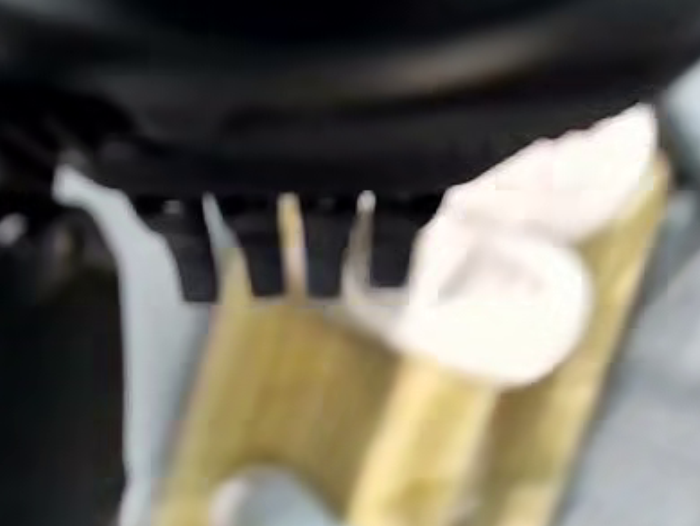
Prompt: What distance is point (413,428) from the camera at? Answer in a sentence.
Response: It's 40.2 centimeters away.

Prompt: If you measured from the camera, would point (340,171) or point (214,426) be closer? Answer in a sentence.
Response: Point (340,171) is closer to the camera.

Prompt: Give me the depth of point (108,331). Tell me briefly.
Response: Approximately 8.2 centimeters.

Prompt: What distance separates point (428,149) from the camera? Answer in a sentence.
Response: It's about 6.8 centimeters away.

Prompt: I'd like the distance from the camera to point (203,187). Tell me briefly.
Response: Depth: 7.7 centimeters.

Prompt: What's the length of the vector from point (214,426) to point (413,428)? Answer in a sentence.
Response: It's about 20.2 centimeters.

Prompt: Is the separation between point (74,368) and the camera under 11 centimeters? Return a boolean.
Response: true

